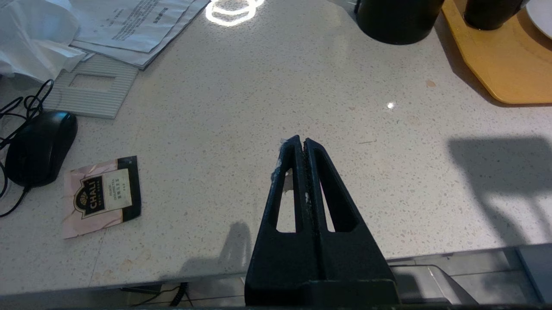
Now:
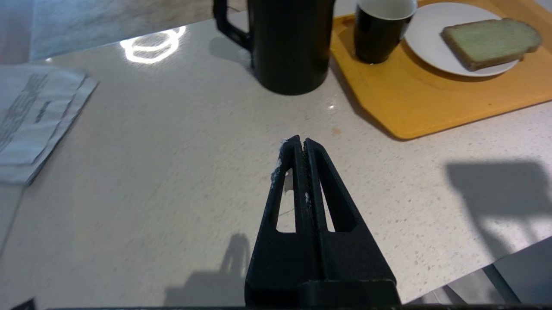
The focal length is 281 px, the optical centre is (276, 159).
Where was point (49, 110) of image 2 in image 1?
[166, 15]
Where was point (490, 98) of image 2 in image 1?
out of view
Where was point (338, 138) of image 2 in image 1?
[432, 90]
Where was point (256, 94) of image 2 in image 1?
[355, 36]
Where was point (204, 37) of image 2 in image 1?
out of view
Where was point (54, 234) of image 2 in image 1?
[157, 112]
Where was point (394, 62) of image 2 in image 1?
[506, 32]
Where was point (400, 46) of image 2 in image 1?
[516, 17]
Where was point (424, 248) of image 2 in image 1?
[506, 206]
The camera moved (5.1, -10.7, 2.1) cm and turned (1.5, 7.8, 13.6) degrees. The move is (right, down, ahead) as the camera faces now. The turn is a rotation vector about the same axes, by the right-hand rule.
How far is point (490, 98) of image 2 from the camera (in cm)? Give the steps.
Match in image 1: out of view, so can't triangulate
Depth by eye ≈ 46.1 cm
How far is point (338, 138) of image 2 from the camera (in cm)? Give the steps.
Match in image 1: (432, 90)
Lens distortion: small
Without the rotation = (432, 90) rotated by (-1.5, -7.8, -13.6) degrees = (367, 73)
Parallax in y = 73 - 138 = -65 px
Pixels from centre = 73 - 159 = -86 px
Depth = (focal length × move down - pixels from centre × move ahead) / parallax = (281 × (-10.7) - (-86) × 2.1) / (-65) = (-3006.7 - (-180.6)) / (-65) = -2826.1 / (-65) = 43.5 cm
